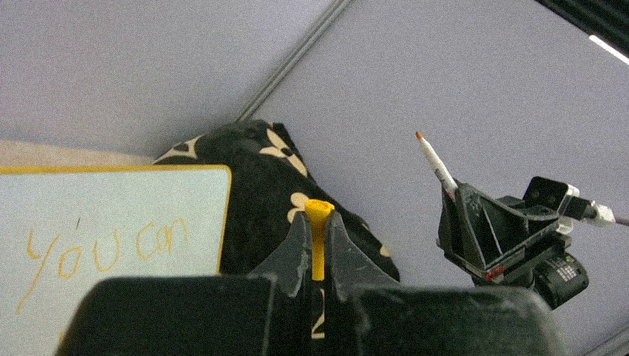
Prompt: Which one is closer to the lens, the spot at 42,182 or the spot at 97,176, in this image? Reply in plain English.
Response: For the spot at 42,182 versus the spot at 97,176, closer to the camera is the spot at 42,182.

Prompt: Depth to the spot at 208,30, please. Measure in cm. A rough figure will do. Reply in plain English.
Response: As far as I can tell, the spot at 208,30 is 70 cm from the camera.

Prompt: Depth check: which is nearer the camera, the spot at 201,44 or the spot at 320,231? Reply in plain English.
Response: In this photo, of the spot at 201,44 and the spot at 320,231, the one closer to the camera is the spot at 320,231.

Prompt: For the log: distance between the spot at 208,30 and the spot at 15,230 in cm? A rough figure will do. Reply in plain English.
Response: distance from the spot at 208,30 to the spot at 15,230 is roughly 57 cm

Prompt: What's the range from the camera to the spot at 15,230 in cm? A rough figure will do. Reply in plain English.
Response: From where the picture was taken, the spot at 15,230 is about 26 cm away.

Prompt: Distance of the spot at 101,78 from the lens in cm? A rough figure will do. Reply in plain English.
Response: The distance between the lens and the spot at 101,78 is 61 cm.

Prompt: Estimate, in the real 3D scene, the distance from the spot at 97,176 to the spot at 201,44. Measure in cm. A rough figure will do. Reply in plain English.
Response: The spot at 97,176 and the spot at 201,44 are 49 cm apart.

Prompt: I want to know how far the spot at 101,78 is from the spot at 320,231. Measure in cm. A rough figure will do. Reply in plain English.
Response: The real-world distance between the spot at 101,78 and the spot at 320,231 is approximately 68 cm.

